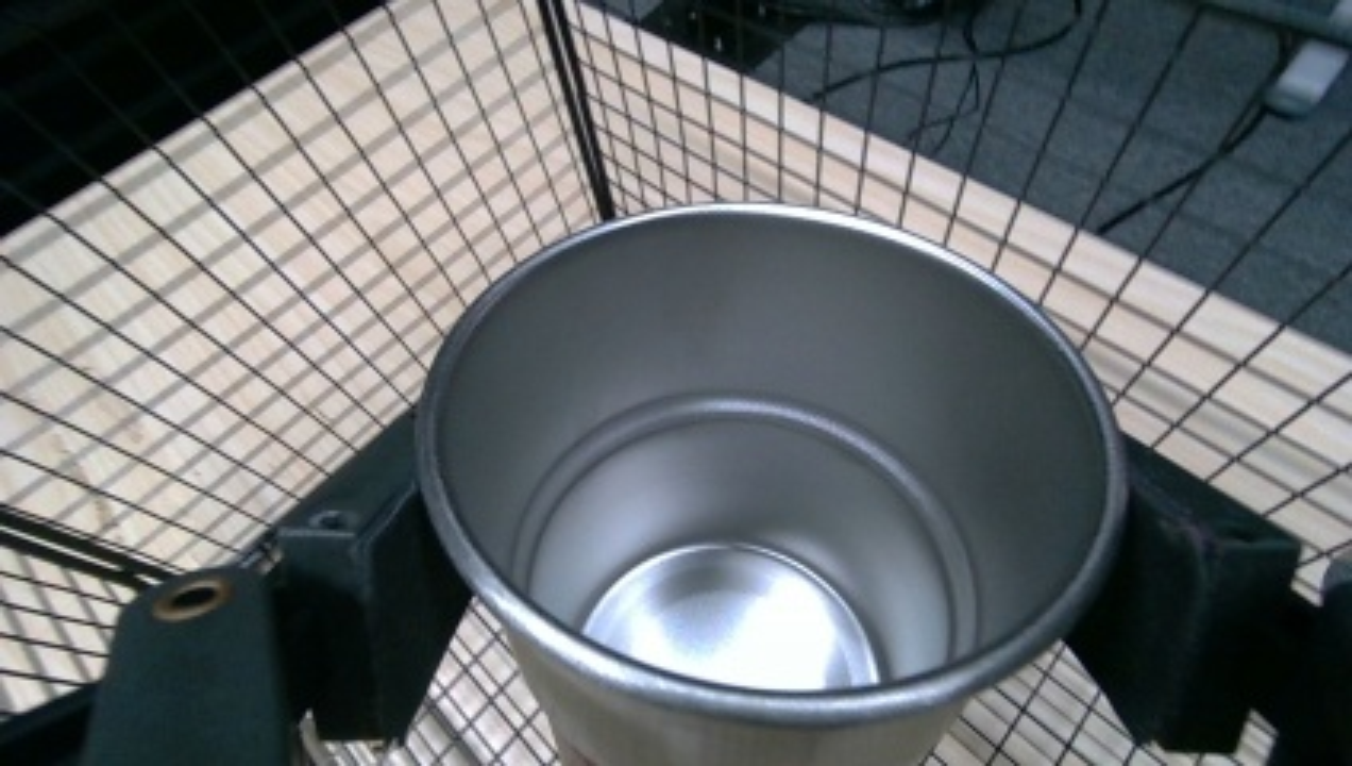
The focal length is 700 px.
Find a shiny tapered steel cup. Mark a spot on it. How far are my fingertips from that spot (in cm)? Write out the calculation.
Where the fingertips would meet: pixel (729, 423), depth ≈ 11.2 cm
Shiny tapered steel cup: pixel (773, 470), depth ≈ 13.4 cm
Ahead = object depth - fingertip depth = 13.4 - 11.2 = 2.2 cm
Right of the fingertips ≈ 1.0 cm
Down from the fingertips ≈ 1.0 cm
Distance = √(ahead² + right² + down²) = √(2.2² + 1.0² + 1.0²) = 2.6 cm
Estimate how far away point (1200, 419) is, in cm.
23.3
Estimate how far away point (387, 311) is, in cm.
29.1
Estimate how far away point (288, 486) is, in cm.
26.2
